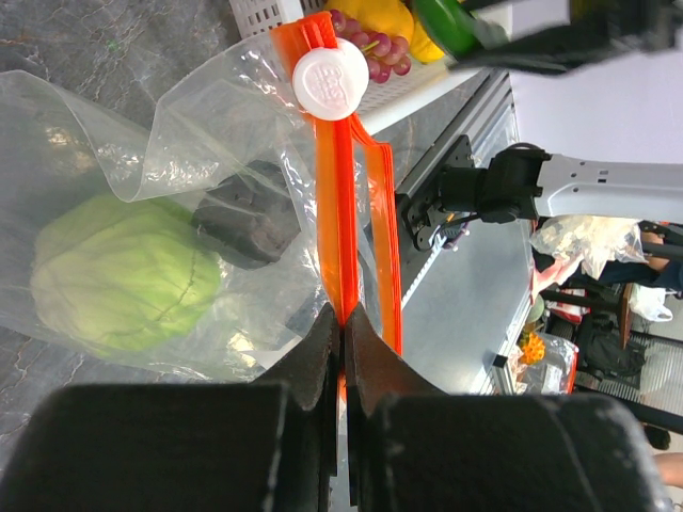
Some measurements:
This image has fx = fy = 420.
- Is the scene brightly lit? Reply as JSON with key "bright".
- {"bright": true}
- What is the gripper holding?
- The bag's orange zip strip
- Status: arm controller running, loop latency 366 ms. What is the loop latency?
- The loop latency is 366 ms.
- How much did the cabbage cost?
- I can't tell the cabbage's price from a photo.
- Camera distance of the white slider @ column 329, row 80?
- Approximately 114 millimeters
